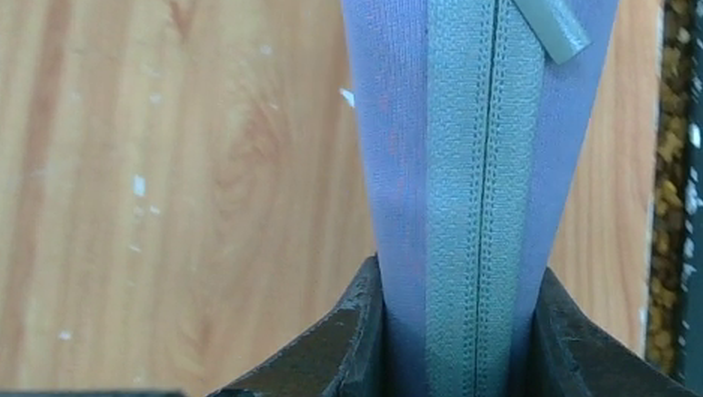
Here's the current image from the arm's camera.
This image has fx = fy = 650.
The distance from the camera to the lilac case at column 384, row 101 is 9.8 cm.
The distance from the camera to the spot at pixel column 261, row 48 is 28.4 cm.
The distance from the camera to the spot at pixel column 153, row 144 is 29.6 cm.
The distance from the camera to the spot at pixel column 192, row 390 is 27.5 cm.
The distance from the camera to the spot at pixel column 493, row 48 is 8.8 cm.
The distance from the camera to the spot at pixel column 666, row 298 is 21.7 cm.
